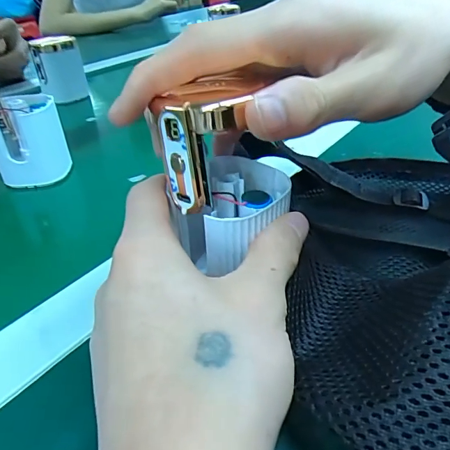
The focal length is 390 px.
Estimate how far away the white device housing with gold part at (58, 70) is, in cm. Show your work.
Edges: (50, 36), (67, 103)
Real size ≈ 9.1 cm
Size in the image = √((67 - 50)² + (103 - 36)²) = 69 px
Distance = focal length · real size / size in the image = 390 · 9.1 / 69 = 51.4 cm
